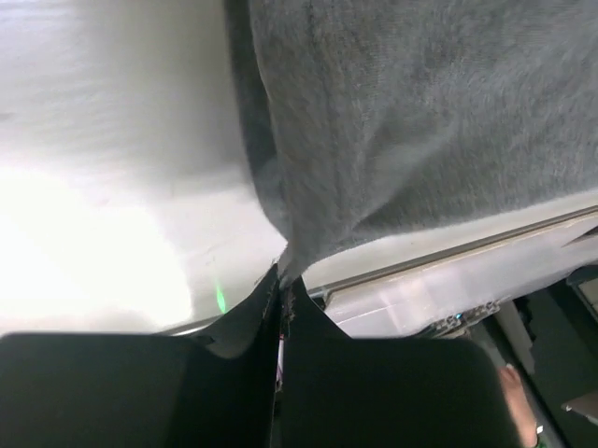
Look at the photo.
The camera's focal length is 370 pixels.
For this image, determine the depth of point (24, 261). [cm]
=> Roughly 16.7 centimetres.
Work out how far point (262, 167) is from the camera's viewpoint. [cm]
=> Roughly 16.4 centimetres from the viewpoint.
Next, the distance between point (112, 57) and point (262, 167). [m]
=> Best guess: 0.075 metres.
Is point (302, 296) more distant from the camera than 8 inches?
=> No.
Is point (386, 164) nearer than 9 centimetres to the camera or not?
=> No.
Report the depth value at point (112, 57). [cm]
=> Somewhere near 10.1 centimetres.
